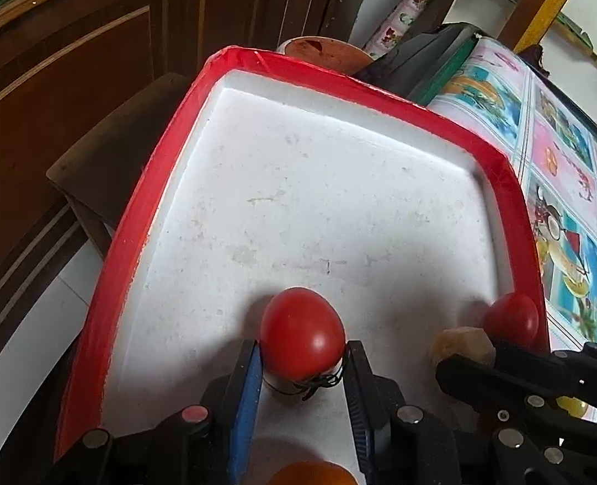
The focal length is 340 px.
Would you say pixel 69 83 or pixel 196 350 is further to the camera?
pixel 69 83

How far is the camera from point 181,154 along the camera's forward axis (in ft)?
0.473

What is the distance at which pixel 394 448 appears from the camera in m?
0.066

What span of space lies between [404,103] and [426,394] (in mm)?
160

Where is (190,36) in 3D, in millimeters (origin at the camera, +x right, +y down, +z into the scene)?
(-308, -596, 813)

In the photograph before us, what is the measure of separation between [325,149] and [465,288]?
0.355 ft

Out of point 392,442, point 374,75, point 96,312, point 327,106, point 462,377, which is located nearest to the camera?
point 392,442

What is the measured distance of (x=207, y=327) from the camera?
12.5 cm

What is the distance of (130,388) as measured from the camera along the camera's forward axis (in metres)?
0.106

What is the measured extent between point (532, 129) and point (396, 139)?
22.7cm

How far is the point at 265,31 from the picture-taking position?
1116 millimetres

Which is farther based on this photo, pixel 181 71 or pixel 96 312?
pixel 181 71

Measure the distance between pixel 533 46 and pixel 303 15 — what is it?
3.110 feet

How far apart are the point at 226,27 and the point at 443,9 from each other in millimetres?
834

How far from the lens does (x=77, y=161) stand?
49.0cm

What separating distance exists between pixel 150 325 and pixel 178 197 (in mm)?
59

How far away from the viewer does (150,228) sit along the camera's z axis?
0.124m

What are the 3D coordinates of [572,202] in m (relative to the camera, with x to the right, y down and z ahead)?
(0.279, -0.046, 0.262)

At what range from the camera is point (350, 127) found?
19.9 cm

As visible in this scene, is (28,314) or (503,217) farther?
(28,314)

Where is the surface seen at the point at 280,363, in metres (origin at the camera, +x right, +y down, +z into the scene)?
(-0.006, 0.039, 0.105)

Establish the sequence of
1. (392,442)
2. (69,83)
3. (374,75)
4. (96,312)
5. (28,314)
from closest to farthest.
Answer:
(392,442) < (96,312) < (374,75) < (69,83) < (28,314)

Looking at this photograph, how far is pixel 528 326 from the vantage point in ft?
0.444
